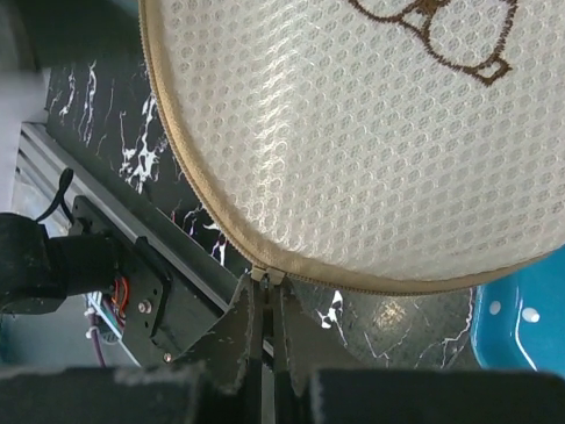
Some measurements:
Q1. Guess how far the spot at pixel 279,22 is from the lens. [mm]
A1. About 126 mm

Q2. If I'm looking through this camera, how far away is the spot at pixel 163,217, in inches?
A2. About 17.5 in

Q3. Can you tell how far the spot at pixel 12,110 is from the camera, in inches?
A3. About 25.5 in

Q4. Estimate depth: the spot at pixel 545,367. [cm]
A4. About 22.1 cm

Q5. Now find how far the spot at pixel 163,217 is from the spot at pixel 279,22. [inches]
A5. About 13.5 in

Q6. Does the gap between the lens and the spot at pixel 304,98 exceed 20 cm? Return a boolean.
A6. False

